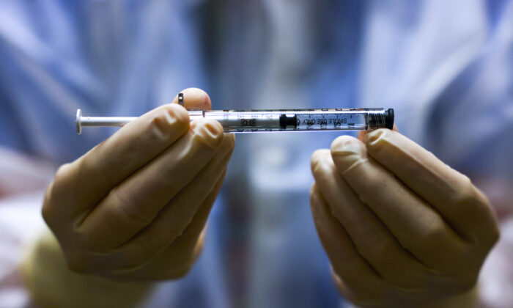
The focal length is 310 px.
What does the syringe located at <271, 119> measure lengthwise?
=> 4.9 inches.
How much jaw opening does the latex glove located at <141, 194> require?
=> 3.0 inches.
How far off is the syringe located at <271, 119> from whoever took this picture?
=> 4.8 inches.
